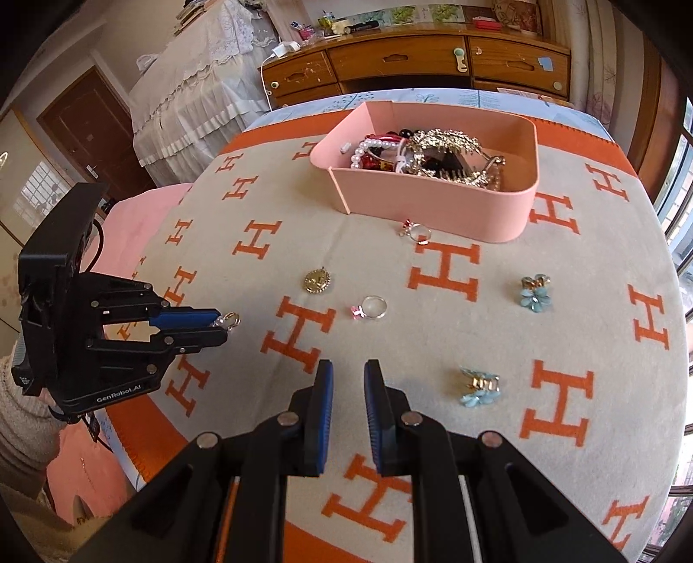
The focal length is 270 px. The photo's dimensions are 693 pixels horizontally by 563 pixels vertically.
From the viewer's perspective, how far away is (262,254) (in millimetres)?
224

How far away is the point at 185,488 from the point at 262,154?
0.399 m

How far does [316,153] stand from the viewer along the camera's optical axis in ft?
0.650

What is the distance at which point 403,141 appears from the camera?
183 mm

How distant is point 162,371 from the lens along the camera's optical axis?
0.134 metres

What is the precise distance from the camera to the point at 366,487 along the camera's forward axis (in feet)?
0.384

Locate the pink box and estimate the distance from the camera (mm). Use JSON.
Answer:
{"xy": [437, 203], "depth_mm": 157}

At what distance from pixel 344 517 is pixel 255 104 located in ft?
4.549

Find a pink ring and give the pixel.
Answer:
(370, 308)

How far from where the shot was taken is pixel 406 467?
6.7 centimetres

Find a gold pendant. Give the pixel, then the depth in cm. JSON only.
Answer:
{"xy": [317, 280], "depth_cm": 18.9}

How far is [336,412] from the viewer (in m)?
0.143

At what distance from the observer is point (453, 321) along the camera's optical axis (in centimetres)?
14.7

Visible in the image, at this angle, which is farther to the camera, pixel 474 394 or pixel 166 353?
pixel 166 353

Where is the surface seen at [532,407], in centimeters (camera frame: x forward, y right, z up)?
(10.9, 10.0, -5.9)

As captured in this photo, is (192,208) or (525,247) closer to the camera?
(525,247)

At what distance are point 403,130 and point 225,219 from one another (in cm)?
22.3

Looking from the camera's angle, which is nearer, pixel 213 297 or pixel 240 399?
pixel 240 399

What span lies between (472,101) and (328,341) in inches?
14.64

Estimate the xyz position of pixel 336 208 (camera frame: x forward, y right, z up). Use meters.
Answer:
(0.218, -0.009, 0.077)
